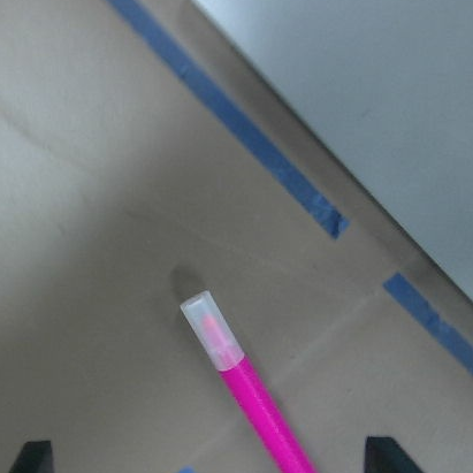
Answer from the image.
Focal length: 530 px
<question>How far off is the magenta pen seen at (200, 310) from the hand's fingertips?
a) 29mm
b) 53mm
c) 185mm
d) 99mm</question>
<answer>d</answer>
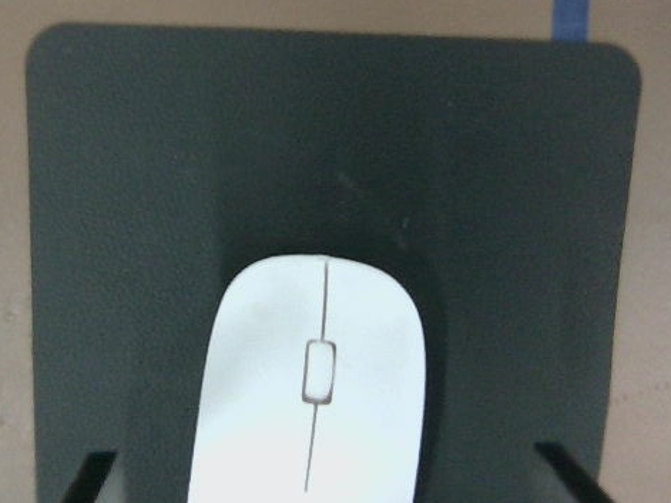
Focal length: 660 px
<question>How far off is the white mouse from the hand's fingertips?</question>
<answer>7mm</answer>
